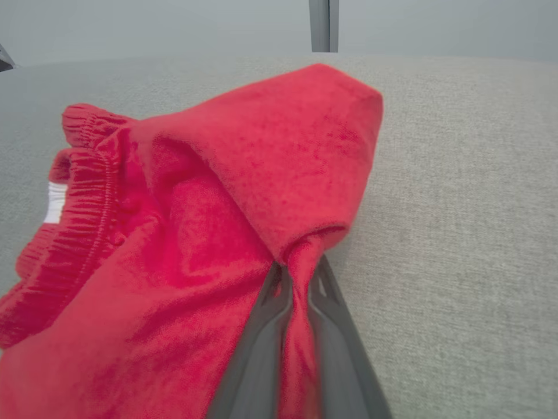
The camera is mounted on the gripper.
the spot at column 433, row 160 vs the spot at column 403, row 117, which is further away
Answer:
The spot at column 403, row 117.
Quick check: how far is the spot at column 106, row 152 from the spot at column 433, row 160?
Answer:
18cm.
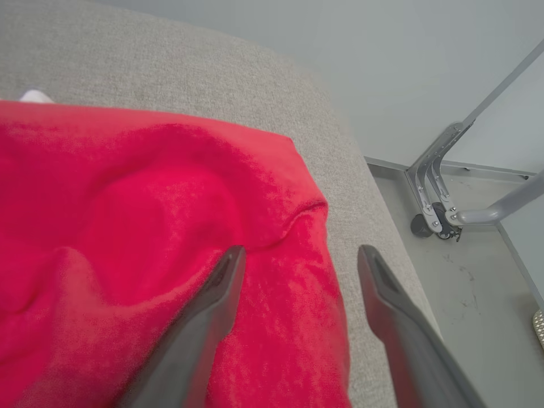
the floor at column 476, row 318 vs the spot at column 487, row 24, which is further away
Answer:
The floor at column 476, row 318.
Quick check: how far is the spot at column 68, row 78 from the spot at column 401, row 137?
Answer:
69cm.
